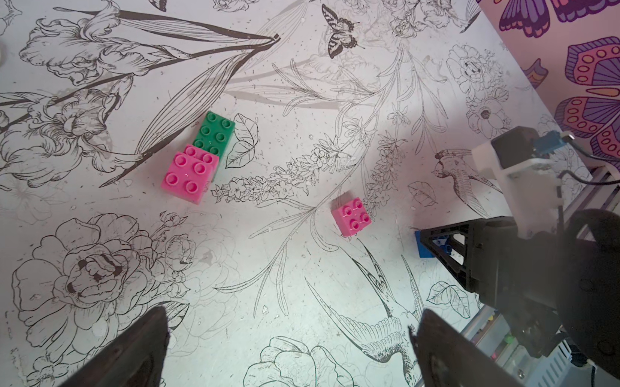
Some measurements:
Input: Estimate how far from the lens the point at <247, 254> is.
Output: about 26.0 centimetres
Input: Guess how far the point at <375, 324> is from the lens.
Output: about 29.2 centimetres
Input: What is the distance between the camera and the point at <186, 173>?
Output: about 20.1 centimetres
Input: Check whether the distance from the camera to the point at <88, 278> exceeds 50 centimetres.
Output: no
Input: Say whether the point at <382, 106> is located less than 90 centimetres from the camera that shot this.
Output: yes
